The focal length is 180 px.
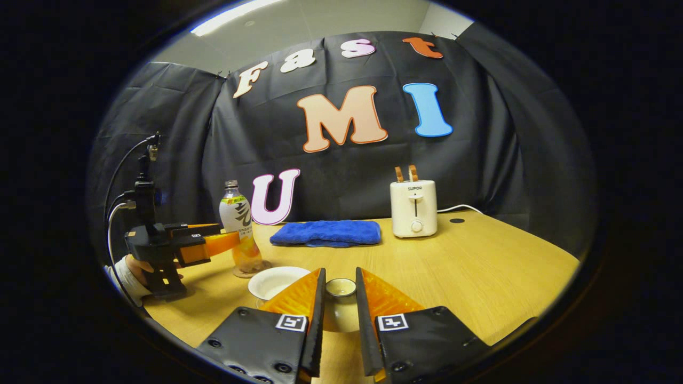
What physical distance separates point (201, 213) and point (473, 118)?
1577 mm

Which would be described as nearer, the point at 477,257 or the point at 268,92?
the point at 477,257

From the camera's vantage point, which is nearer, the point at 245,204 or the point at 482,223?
the point at 245,204

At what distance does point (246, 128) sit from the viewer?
84.7 cm

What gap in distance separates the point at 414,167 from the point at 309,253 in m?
0.451

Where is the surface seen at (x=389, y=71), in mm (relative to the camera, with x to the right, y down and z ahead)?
(231, -696, 599)

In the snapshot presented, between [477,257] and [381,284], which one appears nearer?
[381,284]

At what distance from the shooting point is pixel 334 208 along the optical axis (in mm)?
808

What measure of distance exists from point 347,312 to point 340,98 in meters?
0.849

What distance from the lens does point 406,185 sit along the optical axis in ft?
1.498

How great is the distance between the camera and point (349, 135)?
0.711 metres

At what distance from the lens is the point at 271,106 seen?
778 millimetres

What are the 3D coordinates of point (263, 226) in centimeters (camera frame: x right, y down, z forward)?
(-38.2, 16.8, 75.0)

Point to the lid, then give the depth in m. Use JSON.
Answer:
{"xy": [340, 288], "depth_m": 0.128}

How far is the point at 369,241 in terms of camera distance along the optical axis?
45.3 centimetres

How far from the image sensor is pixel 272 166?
0.841 m

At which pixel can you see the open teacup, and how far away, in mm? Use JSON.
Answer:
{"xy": [277, 281], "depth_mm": 204}

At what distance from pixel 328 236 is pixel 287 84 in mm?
928

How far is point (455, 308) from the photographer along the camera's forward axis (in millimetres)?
149
